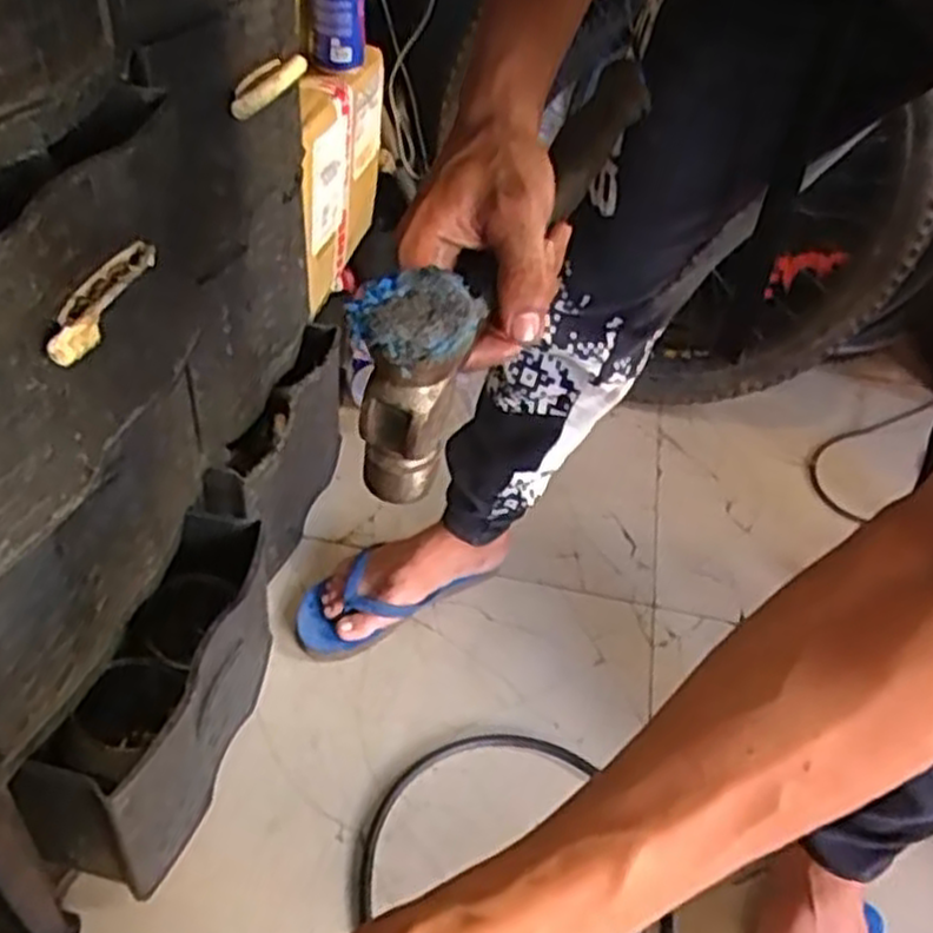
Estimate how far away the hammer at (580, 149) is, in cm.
46.5
